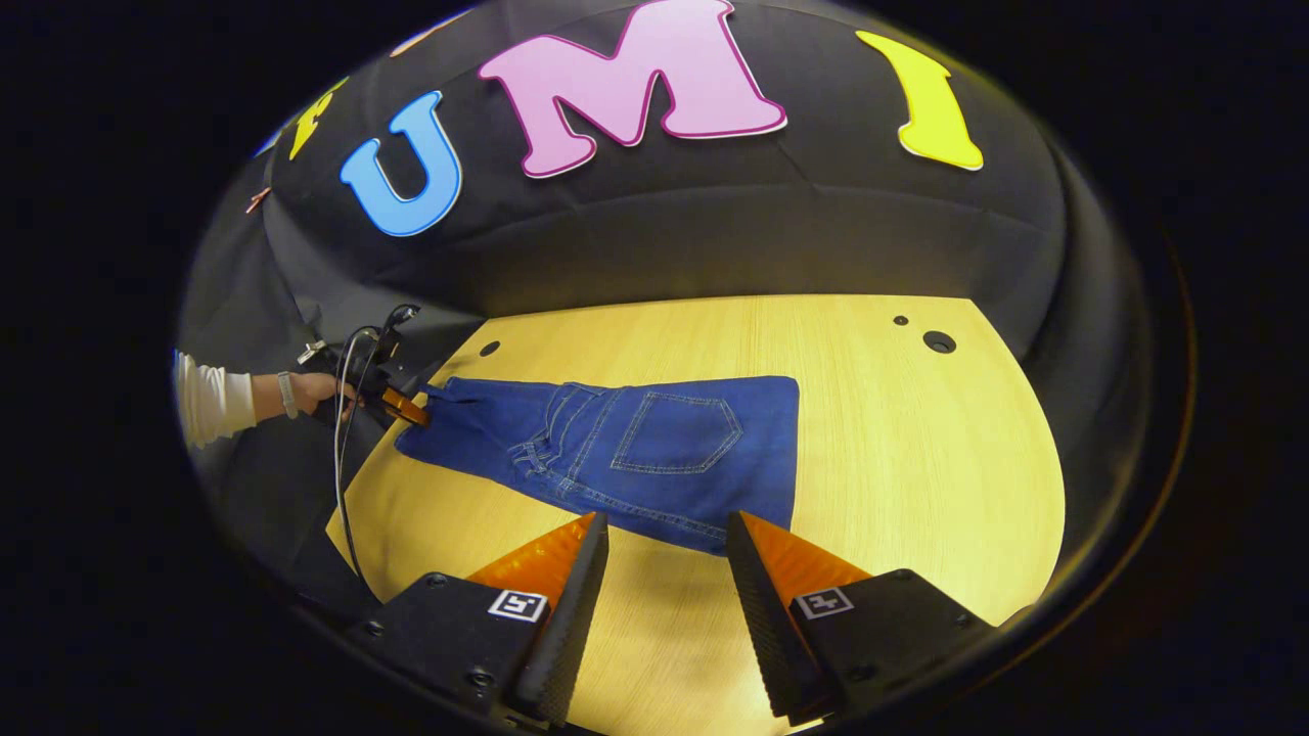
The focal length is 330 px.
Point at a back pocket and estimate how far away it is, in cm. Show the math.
Location: (674, 434)
Opposite edges: (626, 430), (736, 441)
Apparent span = sqrt((736 - 626)**2 + (441 - 430)**2) = 111 px
Real span ~ 12.6 cm
Depth = focal length * real span / apparent span = 330 * 12.6 / 111 = 37.5 cm
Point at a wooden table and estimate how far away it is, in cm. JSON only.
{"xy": [900, 470], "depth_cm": 25.5}
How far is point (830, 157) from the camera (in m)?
0.29
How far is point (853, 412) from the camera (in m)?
0.33
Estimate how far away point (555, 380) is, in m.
0.52
